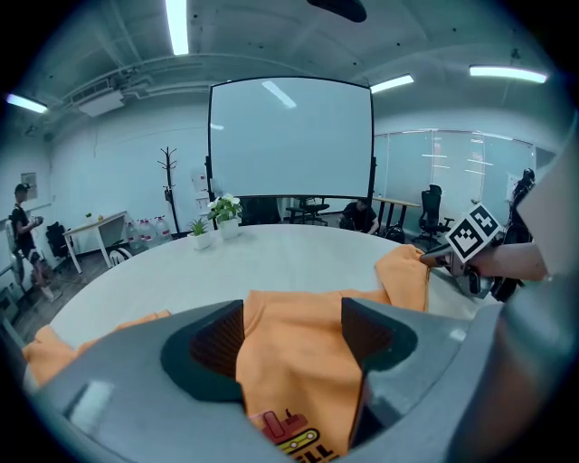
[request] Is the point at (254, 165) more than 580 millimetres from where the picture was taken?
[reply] Yep.
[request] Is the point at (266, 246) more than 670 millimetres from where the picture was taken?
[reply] Nope.
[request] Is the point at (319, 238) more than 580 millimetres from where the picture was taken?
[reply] Nope.
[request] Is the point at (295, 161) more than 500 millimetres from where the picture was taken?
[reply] Yep.
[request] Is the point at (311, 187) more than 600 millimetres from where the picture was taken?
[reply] Yep.
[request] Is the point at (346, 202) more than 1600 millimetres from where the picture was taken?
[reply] Yep.
